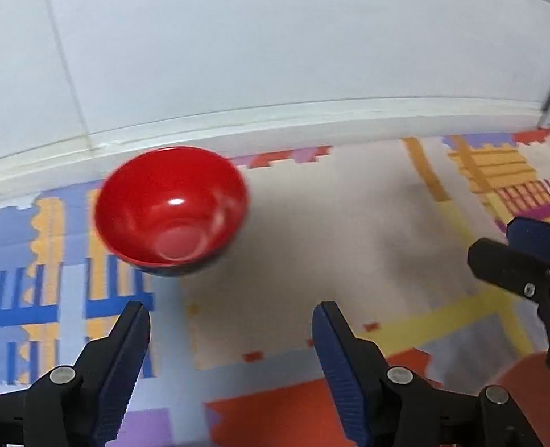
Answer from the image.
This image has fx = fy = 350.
[request] distance camera pixel [44, 324]
[reply] 239mm.
[request] distance camera pixel [75, 51]
[reply] 234mm.
[request] distance camera pixel [47, 197]
[reply] 306mm.
